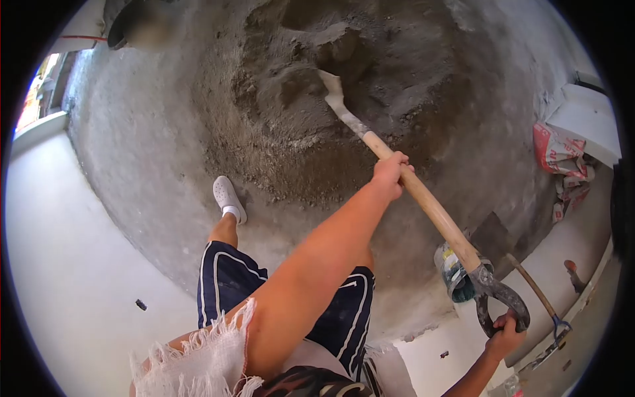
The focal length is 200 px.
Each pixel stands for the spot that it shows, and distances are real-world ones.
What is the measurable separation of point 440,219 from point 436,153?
0.673m

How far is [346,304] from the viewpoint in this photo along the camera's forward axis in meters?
0.514

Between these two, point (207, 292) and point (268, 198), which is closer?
point (207, 292)

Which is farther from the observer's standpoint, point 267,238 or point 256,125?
point 267,238

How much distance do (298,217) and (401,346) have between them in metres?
1.748

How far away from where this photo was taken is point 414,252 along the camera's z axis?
115.1 centimetres

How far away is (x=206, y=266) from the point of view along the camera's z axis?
1.734ft

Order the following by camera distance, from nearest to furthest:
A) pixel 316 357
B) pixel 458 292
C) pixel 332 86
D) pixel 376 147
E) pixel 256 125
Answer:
pixel 316 357
pixel 376 147
pixel 332 86
pixel 256 125
pixel 458 292

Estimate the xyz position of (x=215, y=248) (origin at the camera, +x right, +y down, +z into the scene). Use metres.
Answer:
(-0.331, 0.120, 0.595)

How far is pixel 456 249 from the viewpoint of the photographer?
0.310 meters

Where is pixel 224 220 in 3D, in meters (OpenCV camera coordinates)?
(-0.405, 0.042, 0.814)

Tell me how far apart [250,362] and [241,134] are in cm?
79.6

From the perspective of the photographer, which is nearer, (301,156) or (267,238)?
(301,156)

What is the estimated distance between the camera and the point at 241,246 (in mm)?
1130

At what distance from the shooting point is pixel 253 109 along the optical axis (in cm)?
69.2

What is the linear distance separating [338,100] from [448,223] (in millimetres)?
472

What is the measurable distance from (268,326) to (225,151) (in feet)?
2.885

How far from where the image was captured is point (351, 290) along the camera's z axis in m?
0.546

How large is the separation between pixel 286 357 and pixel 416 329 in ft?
6.345

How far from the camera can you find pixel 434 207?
35.7cm

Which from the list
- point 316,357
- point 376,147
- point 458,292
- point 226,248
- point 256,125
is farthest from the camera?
point 458,292

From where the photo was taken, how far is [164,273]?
1338mm

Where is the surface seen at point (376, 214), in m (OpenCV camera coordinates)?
(0.104, 0.006, 0.351)
